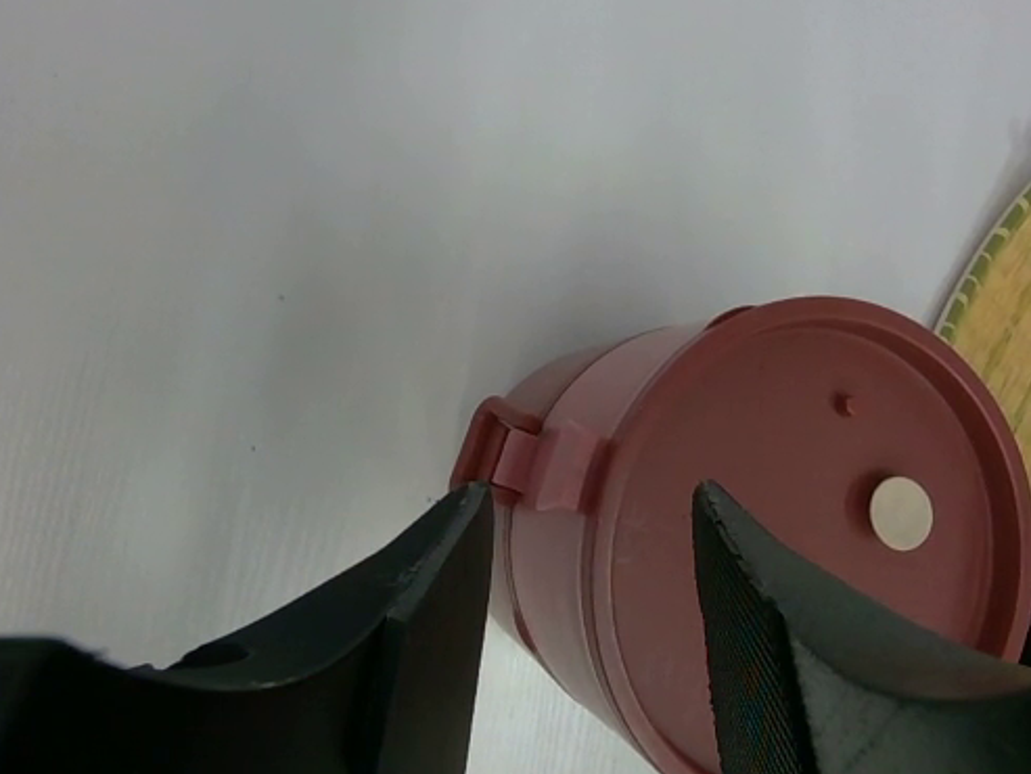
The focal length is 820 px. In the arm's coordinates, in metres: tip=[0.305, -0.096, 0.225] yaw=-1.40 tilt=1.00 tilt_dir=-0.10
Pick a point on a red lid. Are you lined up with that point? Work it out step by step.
Red lid: pixel (806, 400)
Where the gripper would land, going straight down: (399, 477)
Gap right in the image ≈ 0.086 m
Gap up in the image ≈ 0.025 m
Image right, in the arm's axes = (cos(yaw), sin(yaw)) = (cos(-1.40), sin(-1.40)) = (0.170, -0.985)
Image up, in the arm's axes = (-sin(yaw), cos(yaw)) = (0.985, 0.170)
Move = gap right · image right + gap up · image up = 0.086 · (0.170, -0.985) + 0.025 · (0.985, 0.170) = (0.039, -0.080) m
New position = tip + move = (0.305, -0.096) + (0.039, -0.080) = (0.344, -0.176) m
Distance to move = √(0.039² + (-0.080)²) = 0.089 m
Lined up (within 0.02 m)? 0.089 ≥ 0.02, so no
